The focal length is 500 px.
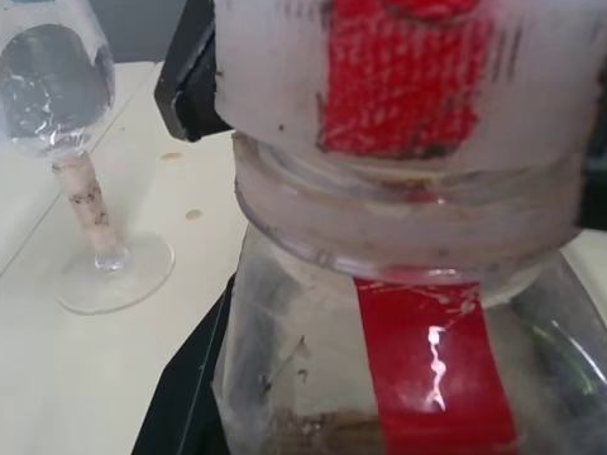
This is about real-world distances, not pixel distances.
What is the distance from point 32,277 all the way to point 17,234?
53 millimetres

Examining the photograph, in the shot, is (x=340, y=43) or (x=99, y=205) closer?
(x=340, y=43)

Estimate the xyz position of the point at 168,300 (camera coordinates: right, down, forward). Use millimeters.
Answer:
(-74, 40, 283)

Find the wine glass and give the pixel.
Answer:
(34,48)

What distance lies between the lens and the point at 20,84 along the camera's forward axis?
205 mm

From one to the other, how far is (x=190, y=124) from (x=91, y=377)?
0.219 metres

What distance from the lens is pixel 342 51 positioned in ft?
0.178

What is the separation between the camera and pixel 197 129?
2.71 inches

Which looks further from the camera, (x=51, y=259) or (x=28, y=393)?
(x=51, y=259)

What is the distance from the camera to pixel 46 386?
24.9 centimetres

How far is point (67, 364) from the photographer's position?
10.12 inches

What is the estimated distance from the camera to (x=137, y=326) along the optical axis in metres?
0.271

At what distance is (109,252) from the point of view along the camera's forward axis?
0.981ft

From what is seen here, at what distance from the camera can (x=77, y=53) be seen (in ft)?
0.686

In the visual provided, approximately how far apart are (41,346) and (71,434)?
0.061 m

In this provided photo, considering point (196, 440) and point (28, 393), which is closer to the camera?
point (196, 440)

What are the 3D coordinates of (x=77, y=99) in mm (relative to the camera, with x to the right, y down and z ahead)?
(-96, -55, 218)

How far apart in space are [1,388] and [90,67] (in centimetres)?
15.9
